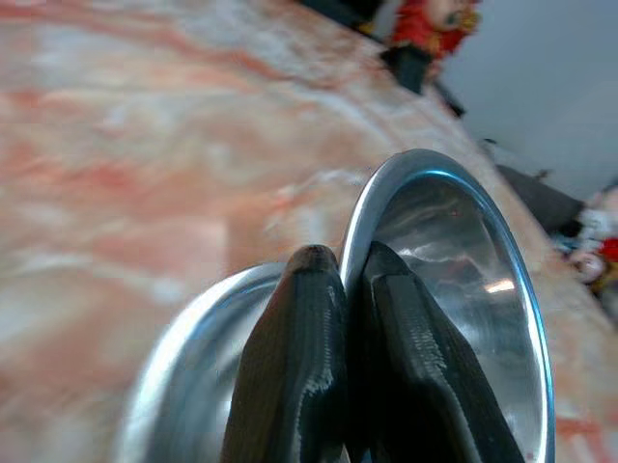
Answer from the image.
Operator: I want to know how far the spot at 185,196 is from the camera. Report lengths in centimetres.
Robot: I'd estimate 25.8 centimetres.
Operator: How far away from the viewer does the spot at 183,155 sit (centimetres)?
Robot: About 28.4 centimetres.
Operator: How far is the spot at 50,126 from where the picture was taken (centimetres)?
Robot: Maybe 24.4 centimetres.
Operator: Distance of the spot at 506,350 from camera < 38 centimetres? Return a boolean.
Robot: True
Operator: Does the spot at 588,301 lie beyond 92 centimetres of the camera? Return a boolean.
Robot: False
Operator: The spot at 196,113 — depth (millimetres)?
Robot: Roughly 329 millimetres from the viewpoint.
